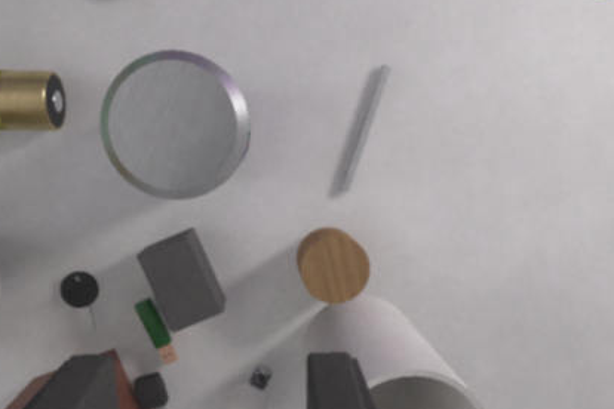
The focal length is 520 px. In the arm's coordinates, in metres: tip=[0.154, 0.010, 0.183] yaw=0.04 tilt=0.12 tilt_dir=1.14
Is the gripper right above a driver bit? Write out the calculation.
Driver bit: at (365, 128)
Where the gripper would land: (239, 231)
Gap right in the image: about 0.078 m
Gap up in the image: about 0.062 m
Image right, in the arm's axes = (cos(yaw), sin(yaw)) = (cos(0.04), sin(0.04)) = (0.999, 0.040)
Image up, in the arm's axes = (-sin(yaw), cos(yaw)) = (-0.040, 0.999)
Move = gap right * image right + gap up * image up = 0.078 * (0.999, 0.040) + 0.062 * (-0.040, 0.999) = (0.075, 0.065) m
New position = tip + move = (0.154, 0.010) + (0.075, 0.065) = (0.229, 0.075) m
Length of the move = sqrt(0.075^2 + 0.065^2) = 0.099 m
Lined up (within 0.02 m)? 0.099 >= 0.02, so no
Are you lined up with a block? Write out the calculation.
Block: at (183, 279)
Where the gripper would land: (239, 231)
Gap right in the image: about -0.032 m
Gap up in the image: about -0.023 m
Image right, in the arm's axes = (cos(yaw), sin(yaw)) = (cos(0.04), sin(0.04)) = (0.999, 0.040)
Image up, in the arm's axes = (-sin(yaw), cos(yaw)) = (-0.040, 0.999)
Move = gap right * image right + gap up * image up = -0.032 * (0.999, 0.040) + (-0.023) * (-0.040, 0.999) = (-0.031, -0.024) m
New position = tip + move = (0.154, 0.010) + (-0.031, -0.024) = (0.123, -0.014) m
Length of the move = sqrt((-0.031)^2 + (-0.024)^2) = 0.039 m
Lined up (within 0.02 m)? 0.039 >= 0.02, so no
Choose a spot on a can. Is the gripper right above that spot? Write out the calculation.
Can: at (174, 125)
Where the gripper would land: (239, 231)
Gap right in the image: about -0.018 m
Gap up in the image: about 0.060 m
Image right, in the arm's axes = (cos(yaw), sin(yaw)) = (cos(0.04), sin(0.04)) = (0.999, 0.040)
Image up, in the arm's axes = (-sin(yaw), cos(yaw)) = (-0.040, 0.999)
Move = gap right * image right + gap up * image up = -0.018 * (0.999, 0.040) + 0.060 * (-0.040, 0.999) = (-0.020, 0.059) m
New position = tip + move = (0.154, 0.010) + (-0.020, 0.059) = (0.134, 0.069) m
Length of the move = sqrt((-0.020)^2 + 0.059^2) = 0.062 m
Lined up (within 0.02 m)? 0.062 >= 0.02, so no
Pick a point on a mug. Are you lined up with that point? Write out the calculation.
Mug: at (410, 406)
Where the gripper would land: (239, 231)
Gap right in the image: about 0.101 m
Gap up in the image: about -0.104 m
Image right, in the arm's axes = (cos(yaw), sin(yaw)) = (cos(0.04), sin(0.04)) = (0.999, 0.040)
Image up, in the arm's axes = (-sin(yaw), cos(yaw)) = (-0.040, 0.999)
Move = gap right * image right + gap up * image up = 0.101 * (0.999, 0.040) + (-0.104) * (-0.040, 0.999) = (0.105, -0.100) m
New position = tip + move = (0.154, 0.010) + (0.105, -0.100) = (0.259, -0.090) m
Length of the move = sqrt(0.105^2 + (-0.100)^2) = 0.145 m
Lined up (within 0.02 m)? 0.145 >= 0.02, so no
